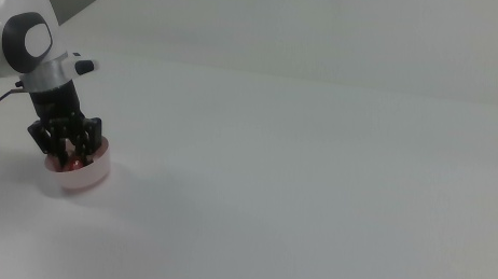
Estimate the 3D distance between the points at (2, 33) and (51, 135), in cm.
25.4
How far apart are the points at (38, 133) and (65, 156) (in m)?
0.067
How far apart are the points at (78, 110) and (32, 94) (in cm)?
8.0
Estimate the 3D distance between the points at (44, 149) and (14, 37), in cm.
28.4
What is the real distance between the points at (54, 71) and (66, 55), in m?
0.040
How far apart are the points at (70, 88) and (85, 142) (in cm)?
11.0
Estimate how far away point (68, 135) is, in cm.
114.7
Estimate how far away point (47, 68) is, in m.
1.076
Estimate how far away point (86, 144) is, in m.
1.177
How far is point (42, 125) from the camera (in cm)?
116.3
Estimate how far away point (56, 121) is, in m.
1.148
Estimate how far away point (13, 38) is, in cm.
96.5
